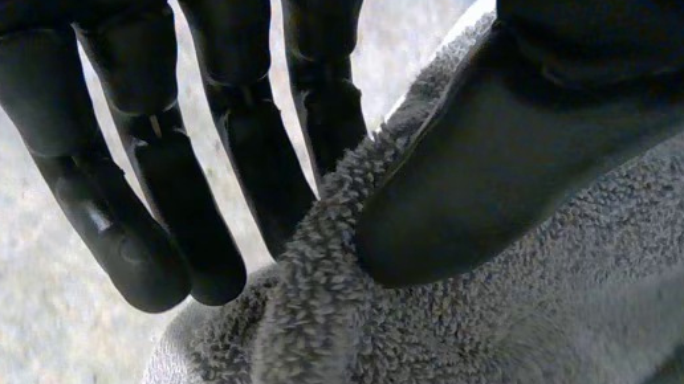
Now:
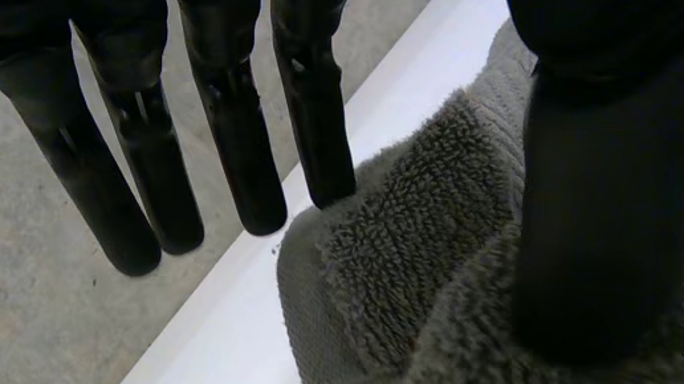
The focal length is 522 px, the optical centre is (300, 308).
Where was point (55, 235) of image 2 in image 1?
[58, 337]
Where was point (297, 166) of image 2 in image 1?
hidden
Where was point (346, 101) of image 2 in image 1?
hidden
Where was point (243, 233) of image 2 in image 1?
hidden
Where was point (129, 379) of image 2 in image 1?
out of view
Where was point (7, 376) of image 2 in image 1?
out of view
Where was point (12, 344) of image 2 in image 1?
out of view
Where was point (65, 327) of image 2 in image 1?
out of view
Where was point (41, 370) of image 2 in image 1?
out of view
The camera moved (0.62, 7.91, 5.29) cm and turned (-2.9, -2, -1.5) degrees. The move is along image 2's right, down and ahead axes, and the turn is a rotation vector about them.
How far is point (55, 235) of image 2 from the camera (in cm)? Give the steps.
Match in image 1: (58, 337)
Lens distortion: small
With the camera's turn undone = (58, 337) rotated by (2.9, 2, 1.5) degrees = (80, 304)
Shift in y = 304 - 235 = 69 px
Pixels from centre = 304 - 308 = -4 px
Depth = (focal length * move down - pixels from centre * move ahead) / shift = (522 * 7.91 - (-4) * 5.29) / 69 = (4129.02 - (-21.16)) / 69 = 4150.18 / 69 = 60.1 cm
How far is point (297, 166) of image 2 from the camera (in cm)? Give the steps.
Match in image 1: hidden, so can't triangulate
Depth by eye: about 69.4 cm
